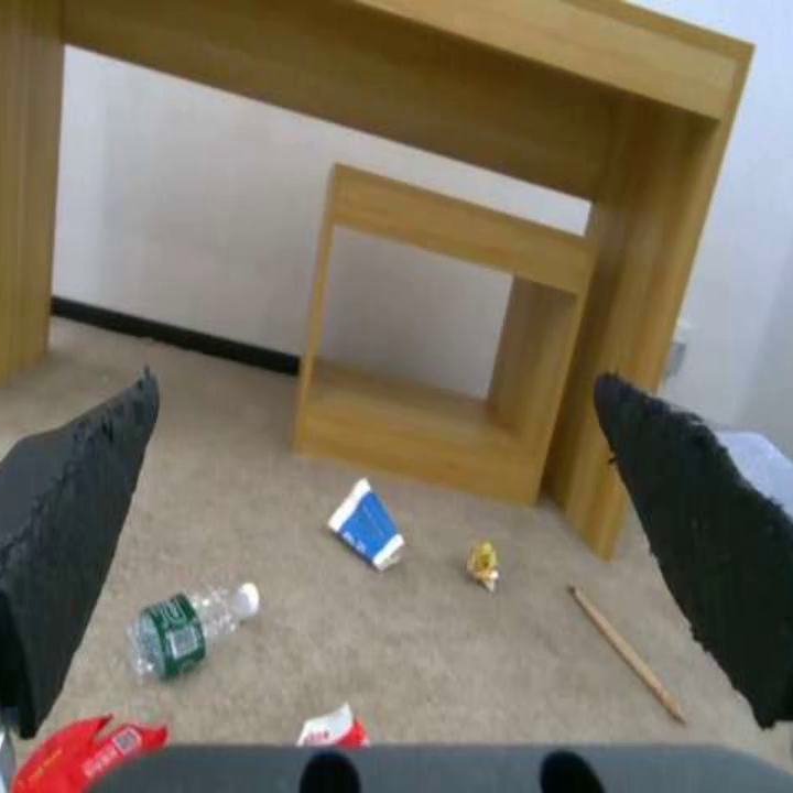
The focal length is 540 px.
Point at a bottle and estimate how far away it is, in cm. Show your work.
Location: (186, 632)
Edges: (131, 654), (261, 601)
Size in the image = √((261 − 131)² + (654 − 601)²) = 140 px
Physical size ≈ 16.7 cm
Depth = focal length × physical size ÷ size in the image = 540 × 16.7 ÷ 140 = 64.4 cm
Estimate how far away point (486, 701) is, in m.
0.708
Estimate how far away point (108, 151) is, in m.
1.543
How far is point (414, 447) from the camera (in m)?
1.224
